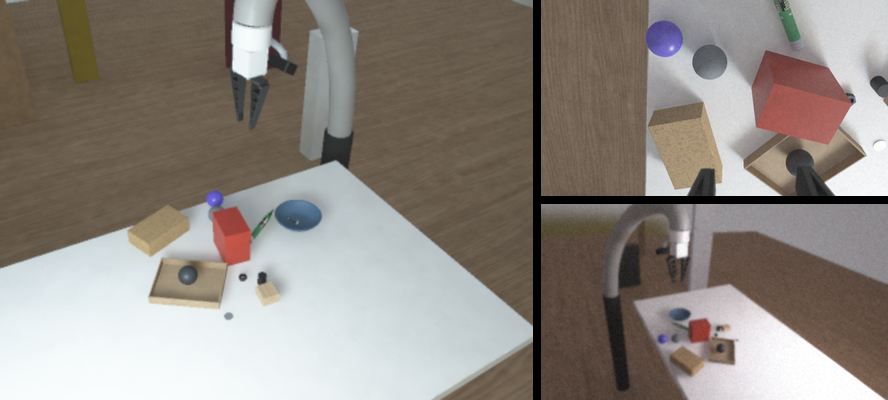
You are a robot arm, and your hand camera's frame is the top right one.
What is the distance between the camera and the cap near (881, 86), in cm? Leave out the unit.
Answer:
37.2
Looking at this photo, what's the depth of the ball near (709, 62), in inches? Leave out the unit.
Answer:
13.7
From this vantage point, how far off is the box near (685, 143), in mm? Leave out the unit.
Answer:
415
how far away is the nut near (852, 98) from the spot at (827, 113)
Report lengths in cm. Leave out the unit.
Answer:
10.6
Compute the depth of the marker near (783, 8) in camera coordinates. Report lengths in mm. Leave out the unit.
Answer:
338
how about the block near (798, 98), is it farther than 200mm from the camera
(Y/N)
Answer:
Y
